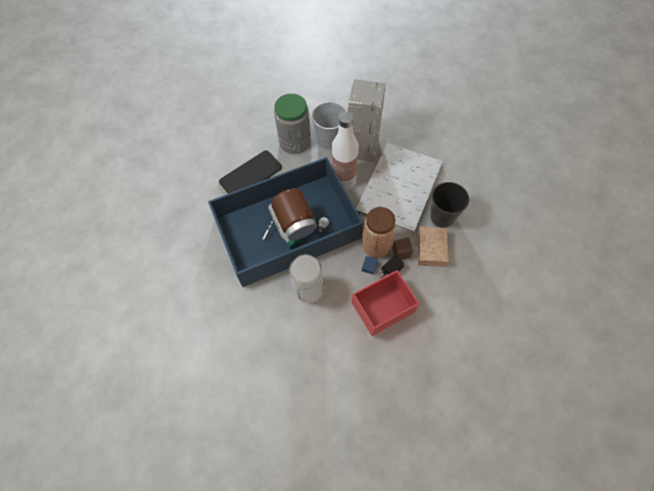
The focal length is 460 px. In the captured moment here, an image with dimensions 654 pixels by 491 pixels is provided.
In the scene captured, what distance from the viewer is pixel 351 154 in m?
1.024

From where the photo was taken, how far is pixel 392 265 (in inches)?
40.20

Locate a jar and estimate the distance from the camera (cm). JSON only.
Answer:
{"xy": [293, 214], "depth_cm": 98.4}

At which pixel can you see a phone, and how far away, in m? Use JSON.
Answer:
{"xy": [250, 172], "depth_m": 1.166}

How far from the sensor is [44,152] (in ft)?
3.991

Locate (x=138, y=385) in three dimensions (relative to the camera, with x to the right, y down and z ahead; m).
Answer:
(-0.390, 0.288, 0.948)

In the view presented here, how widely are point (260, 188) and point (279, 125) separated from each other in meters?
0.163

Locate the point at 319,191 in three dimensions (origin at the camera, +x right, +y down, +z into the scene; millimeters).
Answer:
(-19, -134, 1143)

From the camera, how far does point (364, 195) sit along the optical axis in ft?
3.676

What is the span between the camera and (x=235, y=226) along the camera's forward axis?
3.622 feet

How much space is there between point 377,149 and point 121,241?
677mm

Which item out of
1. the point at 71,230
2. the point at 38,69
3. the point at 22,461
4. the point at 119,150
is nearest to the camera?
the point at 22,461

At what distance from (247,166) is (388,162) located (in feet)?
1.181

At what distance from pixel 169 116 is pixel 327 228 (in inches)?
22.22

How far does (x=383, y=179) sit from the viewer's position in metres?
1.140

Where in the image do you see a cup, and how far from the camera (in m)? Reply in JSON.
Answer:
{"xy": [448, 202], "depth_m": 1.097}

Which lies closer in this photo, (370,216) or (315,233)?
(370,216)

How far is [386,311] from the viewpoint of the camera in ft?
3.292

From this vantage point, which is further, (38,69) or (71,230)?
(38,69)

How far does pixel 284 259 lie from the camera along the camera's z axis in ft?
3.299

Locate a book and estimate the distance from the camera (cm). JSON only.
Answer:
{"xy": [401, 185], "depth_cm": 113.1}
